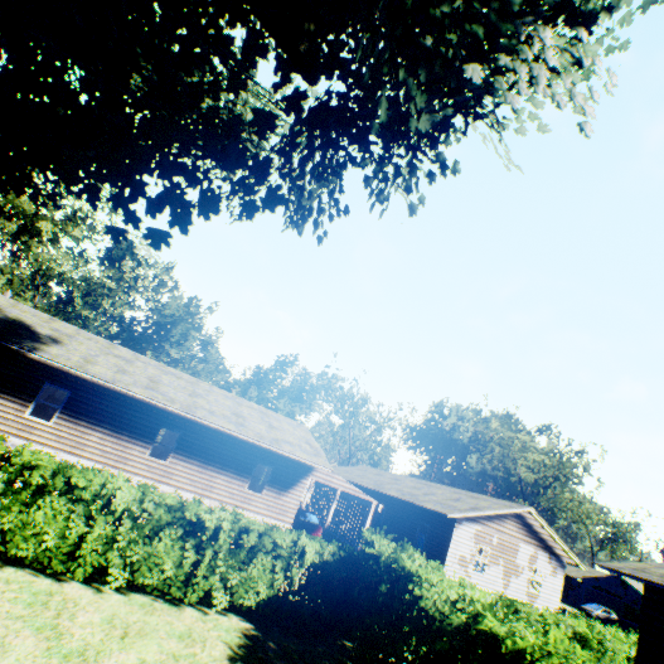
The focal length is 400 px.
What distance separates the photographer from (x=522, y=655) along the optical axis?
4.61 metres

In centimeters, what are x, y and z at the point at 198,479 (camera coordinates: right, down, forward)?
(-648, 726, 1968)

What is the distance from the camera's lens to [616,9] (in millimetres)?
9087

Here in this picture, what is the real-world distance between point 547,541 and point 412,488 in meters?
9.46

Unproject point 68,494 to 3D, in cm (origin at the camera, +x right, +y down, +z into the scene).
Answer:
(-580, 362, 906)

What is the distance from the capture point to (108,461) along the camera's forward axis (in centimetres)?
1835

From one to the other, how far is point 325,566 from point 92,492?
6.22 metres

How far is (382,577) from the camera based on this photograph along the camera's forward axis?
30.8 ft

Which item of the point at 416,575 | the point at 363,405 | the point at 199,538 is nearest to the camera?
the point at 416,575

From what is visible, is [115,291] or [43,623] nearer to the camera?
[43,623]

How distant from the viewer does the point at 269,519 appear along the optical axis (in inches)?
810

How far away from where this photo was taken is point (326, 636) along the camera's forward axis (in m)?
10.8

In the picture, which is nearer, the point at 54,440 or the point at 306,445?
the point at 54,440

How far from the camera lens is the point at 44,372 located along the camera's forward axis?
59.2ft

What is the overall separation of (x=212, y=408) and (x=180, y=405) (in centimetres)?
208

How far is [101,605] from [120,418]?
11.7 metres

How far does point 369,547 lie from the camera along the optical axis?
35.4 feet

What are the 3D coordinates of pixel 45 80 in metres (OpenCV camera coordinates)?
(-6.91, -6.08, 10.60)

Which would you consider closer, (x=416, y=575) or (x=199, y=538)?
(x=416, y=575)

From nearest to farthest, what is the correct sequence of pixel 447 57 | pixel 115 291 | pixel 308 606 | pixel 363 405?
pixel 447 57, pixel 308 606, pixel 115 291, pixel 363 405

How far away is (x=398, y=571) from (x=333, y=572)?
309 centimetres

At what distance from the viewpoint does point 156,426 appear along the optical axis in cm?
1939

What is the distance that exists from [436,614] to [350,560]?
17.7 feet
